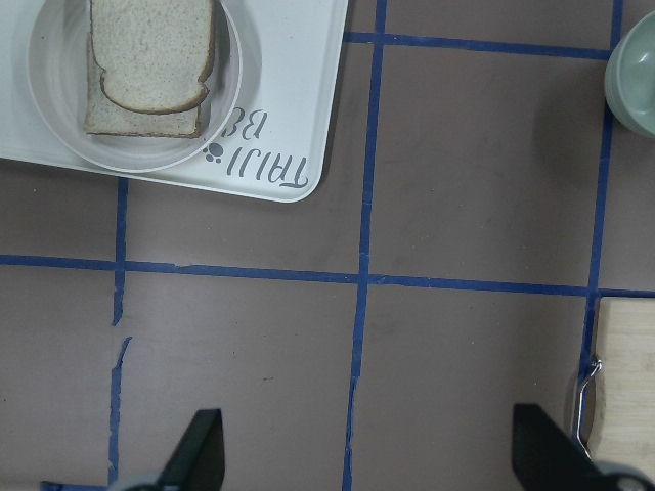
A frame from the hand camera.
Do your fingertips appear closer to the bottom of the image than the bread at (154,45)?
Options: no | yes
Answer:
yes
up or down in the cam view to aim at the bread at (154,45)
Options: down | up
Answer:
up
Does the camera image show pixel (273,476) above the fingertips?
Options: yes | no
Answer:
no
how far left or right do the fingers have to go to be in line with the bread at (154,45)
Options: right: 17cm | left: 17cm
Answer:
left: 17cm
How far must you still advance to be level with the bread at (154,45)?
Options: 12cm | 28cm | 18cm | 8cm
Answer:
28cm
